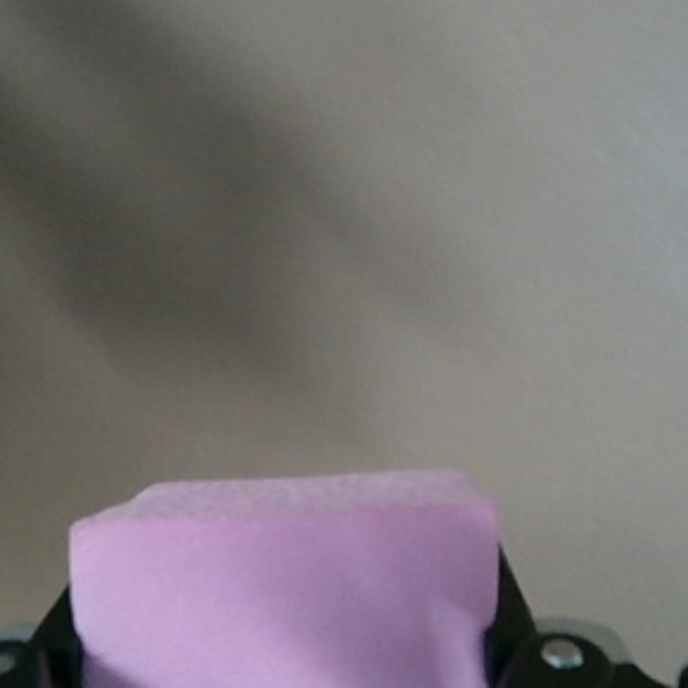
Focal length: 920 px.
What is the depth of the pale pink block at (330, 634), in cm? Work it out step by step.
Physical size: about 5.4 cm
Edges: (79, 634), (482, 634)
Size in pixels = 482 - 79 = 403 px
Distance from the camera = focal length * physical size / size in pixels = 920 * 5.4 / 403 = 12.3 cm
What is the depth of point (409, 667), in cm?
11.9
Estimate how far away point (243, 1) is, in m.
0.297
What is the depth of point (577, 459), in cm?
30.1
